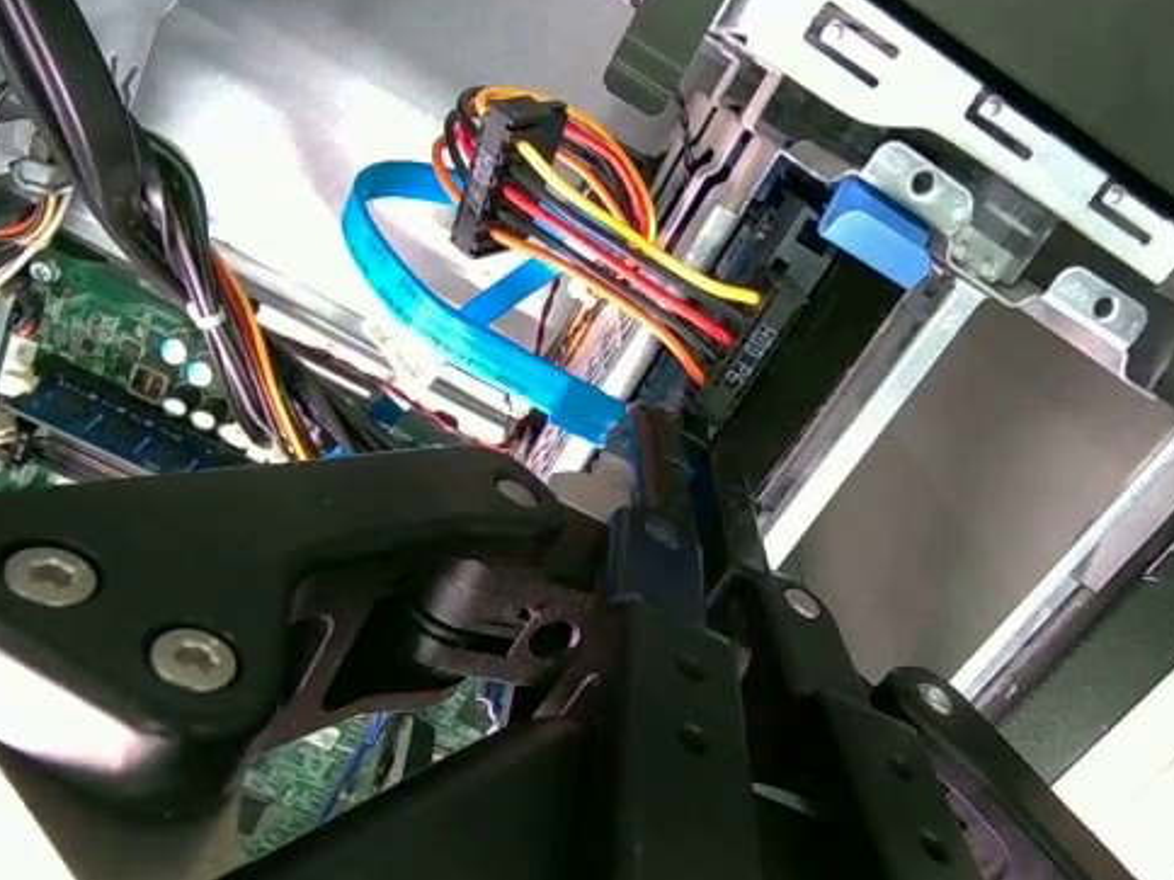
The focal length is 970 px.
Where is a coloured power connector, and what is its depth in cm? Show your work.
Location: (517, 120)
Endpoints: (472, 167), (538, 185)
Size in the image = sqrt((538 - 472)^2 + (185 - 167)^2) = 68 px
Physical size ≈ 1.0 cm
Depth = focal length * physical size / size in the image = 970 * 1.0 / 68 = 14.3 cm
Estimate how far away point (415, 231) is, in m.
0.294
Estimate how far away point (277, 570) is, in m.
0.084
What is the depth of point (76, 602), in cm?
7.1
